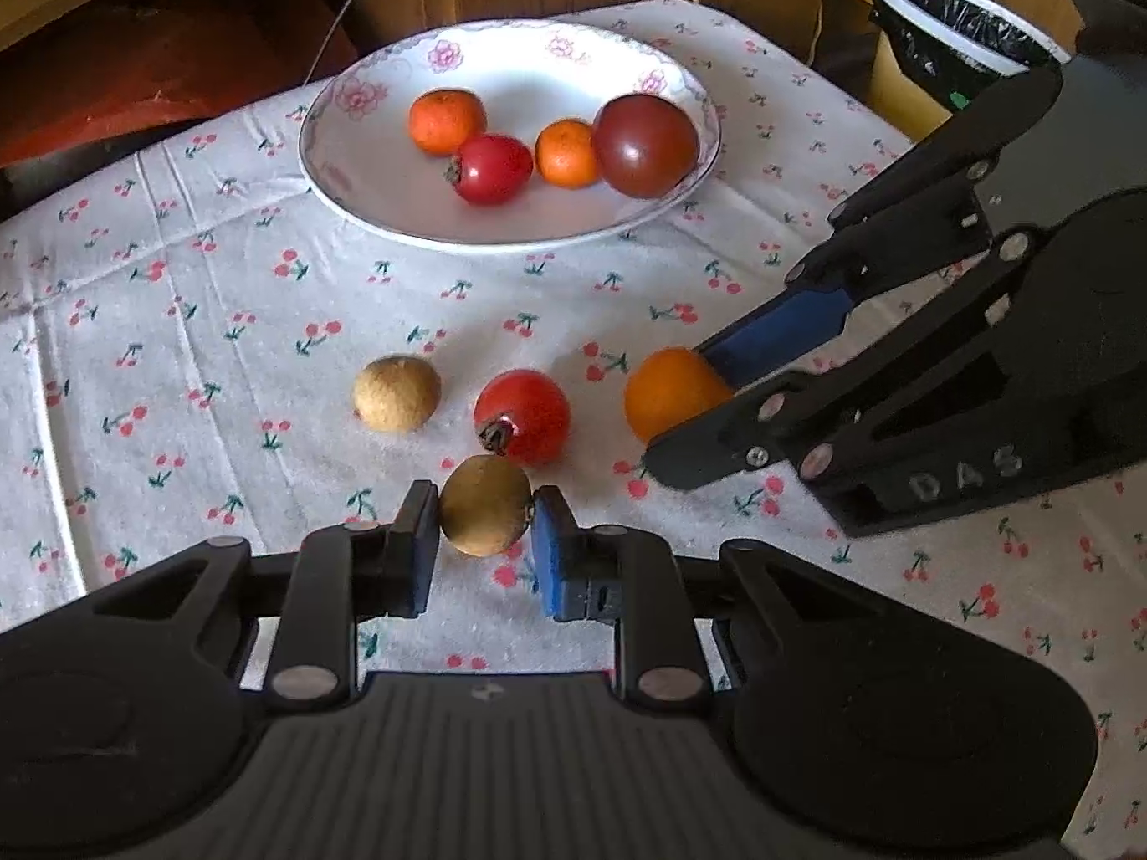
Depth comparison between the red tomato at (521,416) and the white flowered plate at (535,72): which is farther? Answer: the white flowered plate
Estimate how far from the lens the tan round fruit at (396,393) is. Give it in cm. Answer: ~18.2 centimeters
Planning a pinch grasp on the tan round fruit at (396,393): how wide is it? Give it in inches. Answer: ~1.1 inches
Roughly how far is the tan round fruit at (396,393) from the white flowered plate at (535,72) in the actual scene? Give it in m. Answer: ~0.212 meters
